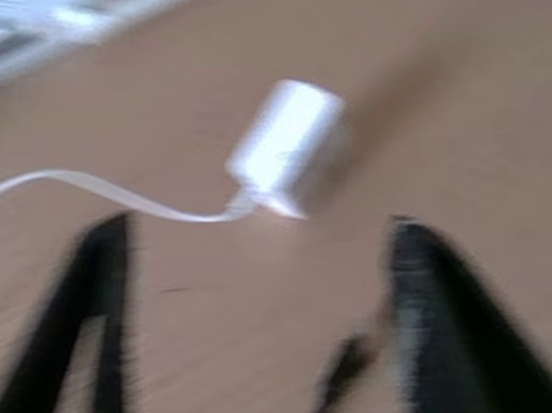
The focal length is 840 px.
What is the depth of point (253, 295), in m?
0.419
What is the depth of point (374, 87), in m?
0.470
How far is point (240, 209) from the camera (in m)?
0.444
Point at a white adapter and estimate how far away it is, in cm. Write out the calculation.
Pixel: (284, 162)
Endpoints: (257, 203), (327, 92)
Apparent size = √((327 − 257)² + (203 − 92)²) = 131 px
Real size ≈ 6.3 cm
Depth = focal length × real size ÷ apparent size = 840 × 6.3 ÷ 131 = 40.4 cm
